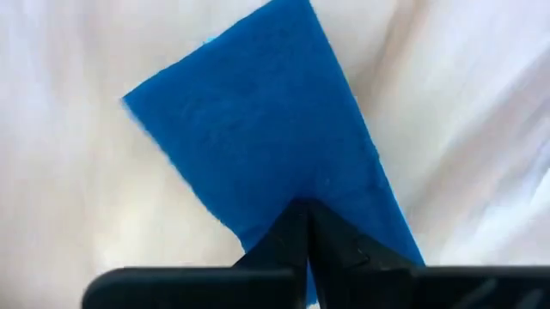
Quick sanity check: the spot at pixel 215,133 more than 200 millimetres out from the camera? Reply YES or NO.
NO.
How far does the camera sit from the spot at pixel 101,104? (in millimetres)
Approximately 103 millimetres.
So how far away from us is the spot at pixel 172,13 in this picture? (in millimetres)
Depth: 93 millimetres.
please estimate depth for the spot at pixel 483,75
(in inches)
Estimated at 3.6 inches.
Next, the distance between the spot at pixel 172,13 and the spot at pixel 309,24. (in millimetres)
Around 46 millimetres, point to point.
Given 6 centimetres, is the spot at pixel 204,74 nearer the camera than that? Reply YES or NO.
NO.
